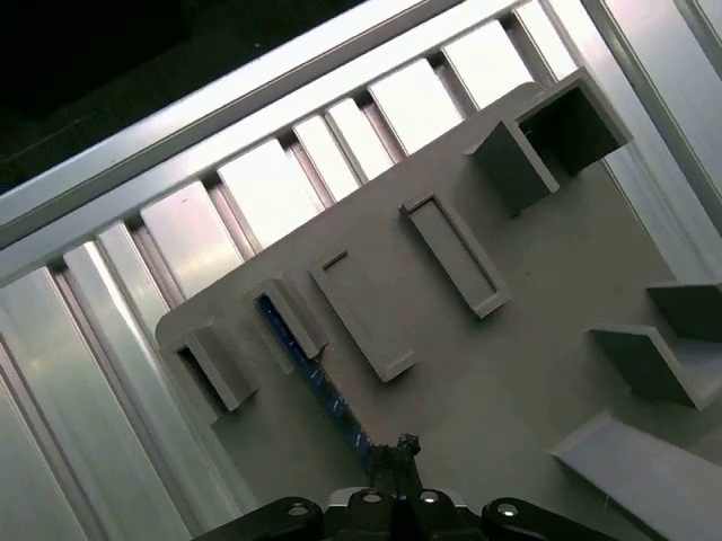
**If you stretched a string from the point at (518, 21) straight to the point at (412, 42), how long would it be?**
2.0 inches.

**Measure the straight-line distance from the point at (665, 379) to the point at (544, 96).**
4.5 inches.

**Looking at this photo, is the point at (665, 379) or the point at (181, 464) farther from where the picture was taken?**
The point at (181, 464).

**Tell me the distance from the viewpoint to the point at (544, 96).**
6.4 inches.

